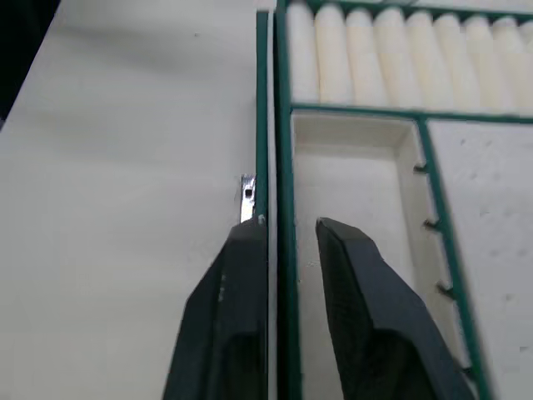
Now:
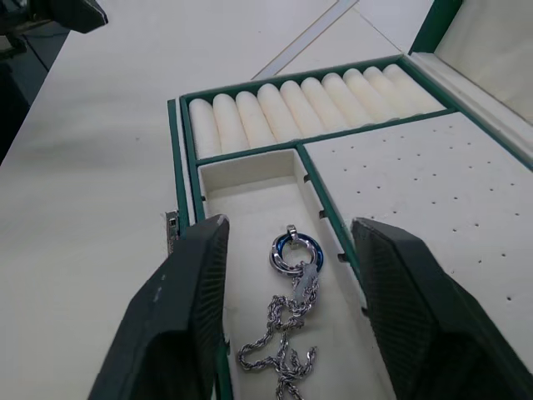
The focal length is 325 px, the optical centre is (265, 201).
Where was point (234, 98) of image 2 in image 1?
[345, 17]
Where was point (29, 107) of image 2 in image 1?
out of view
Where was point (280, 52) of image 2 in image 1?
out of view
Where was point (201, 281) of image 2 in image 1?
on the gripper
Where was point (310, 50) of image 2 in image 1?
out of view
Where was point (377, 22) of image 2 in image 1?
out of view
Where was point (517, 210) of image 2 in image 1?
out of view
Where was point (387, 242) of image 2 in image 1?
on the gripper
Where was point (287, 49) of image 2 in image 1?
out of view
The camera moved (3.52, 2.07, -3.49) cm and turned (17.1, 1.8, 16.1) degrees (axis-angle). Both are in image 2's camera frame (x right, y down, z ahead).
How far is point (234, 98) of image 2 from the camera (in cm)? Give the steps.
Same point in image 1: (345, 17)
Lens distortion: small
Without the rotation = (345, 17) rotated by (-17.1, -1.8, -16.1) degrees = (291, 118)
Parallax in x = 291 - 234 = 57 px
Pixels from centre = 291 - 265 = 26 px
Depth = (focal length * move right - pixels from centre * move ahead) / parallax = (325 * 3.52 - 26 * (-3.49)) / 57 = (1144 - (-90.74)) / 57 = 1234.74 / 57 = 21.7 cm
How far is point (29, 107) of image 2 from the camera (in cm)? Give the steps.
Same point in image 1: out of view, so can't triangulate
Depth by eye: about 33.5 cm
